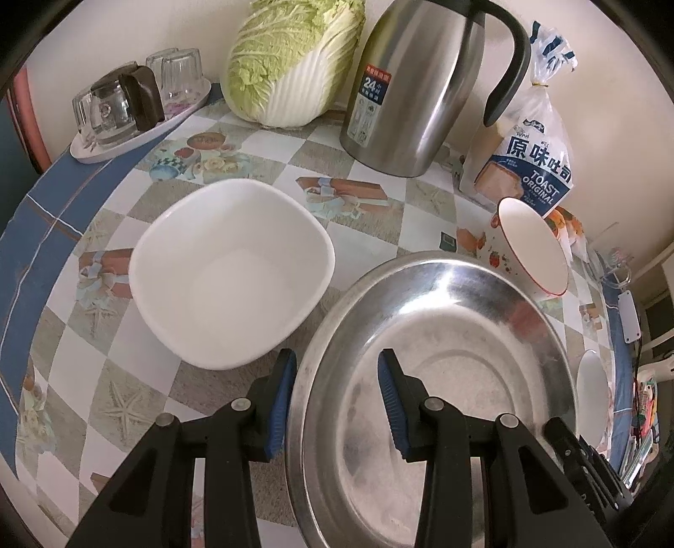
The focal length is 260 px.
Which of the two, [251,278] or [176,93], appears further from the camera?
[176,93]

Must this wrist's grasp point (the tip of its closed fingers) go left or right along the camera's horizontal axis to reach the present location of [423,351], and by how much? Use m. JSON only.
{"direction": "right", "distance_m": 0.060}

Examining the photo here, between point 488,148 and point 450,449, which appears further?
point 488,148

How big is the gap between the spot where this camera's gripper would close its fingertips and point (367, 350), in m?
0.03

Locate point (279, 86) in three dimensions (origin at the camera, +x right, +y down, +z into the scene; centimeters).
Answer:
(-5.9, -21.2, 20.4)

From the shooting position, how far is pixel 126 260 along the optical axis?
0.17 metres

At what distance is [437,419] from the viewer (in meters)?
0.07

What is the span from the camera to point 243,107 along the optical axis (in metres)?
0.23

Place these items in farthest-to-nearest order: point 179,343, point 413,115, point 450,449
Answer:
point 413,115
point 179,343
point 450,449

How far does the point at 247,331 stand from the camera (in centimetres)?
17.4

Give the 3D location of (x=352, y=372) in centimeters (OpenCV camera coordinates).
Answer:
(1.0, 4.8, 14.4)

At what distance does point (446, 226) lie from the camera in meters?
0.26

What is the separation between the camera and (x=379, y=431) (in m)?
0.14

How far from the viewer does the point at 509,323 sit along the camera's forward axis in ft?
0.57

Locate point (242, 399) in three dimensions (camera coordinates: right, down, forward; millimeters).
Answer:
(-32, 38, 79)

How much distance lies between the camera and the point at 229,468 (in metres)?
0.05

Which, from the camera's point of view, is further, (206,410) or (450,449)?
(206,410)

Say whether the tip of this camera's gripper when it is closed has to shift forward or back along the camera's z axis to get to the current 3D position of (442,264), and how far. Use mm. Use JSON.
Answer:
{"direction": "forward", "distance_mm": 27}

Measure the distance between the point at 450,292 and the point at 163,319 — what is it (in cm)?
18.3

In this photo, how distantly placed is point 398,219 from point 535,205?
0.20 m

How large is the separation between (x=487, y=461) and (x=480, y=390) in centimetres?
12.0

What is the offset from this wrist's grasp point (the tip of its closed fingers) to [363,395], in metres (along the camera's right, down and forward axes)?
(0.017, 0.028, 0.013)

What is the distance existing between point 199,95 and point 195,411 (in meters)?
0.45

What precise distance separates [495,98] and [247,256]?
0.855 feet

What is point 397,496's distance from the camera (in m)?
0.12

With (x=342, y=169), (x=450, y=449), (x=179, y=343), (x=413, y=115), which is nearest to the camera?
(x=450, y=449)

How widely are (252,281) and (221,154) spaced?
172mm
